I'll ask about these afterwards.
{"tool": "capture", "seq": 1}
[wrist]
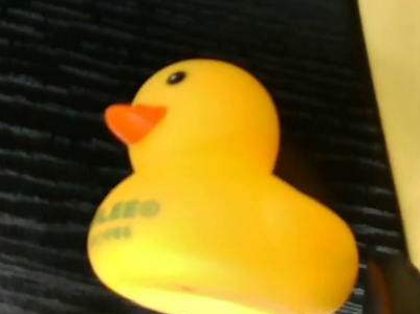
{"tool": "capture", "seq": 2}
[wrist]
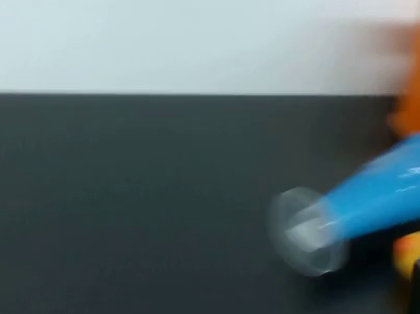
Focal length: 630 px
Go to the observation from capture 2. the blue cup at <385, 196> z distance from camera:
0.397m
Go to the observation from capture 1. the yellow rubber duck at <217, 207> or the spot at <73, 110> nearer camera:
the yellow rubber duck at <217, 207>
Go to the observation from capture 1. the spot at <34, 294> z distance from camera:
0.146m
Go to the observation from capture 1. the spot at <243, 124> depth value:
0.122m
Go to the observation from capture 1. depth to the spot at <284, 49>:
0.135m
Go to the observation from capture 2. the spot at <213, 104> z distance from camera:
0.540m
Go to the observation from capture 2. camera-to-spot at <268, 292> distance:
0.348m
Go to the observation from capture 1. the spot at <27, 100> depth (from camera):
0.139m
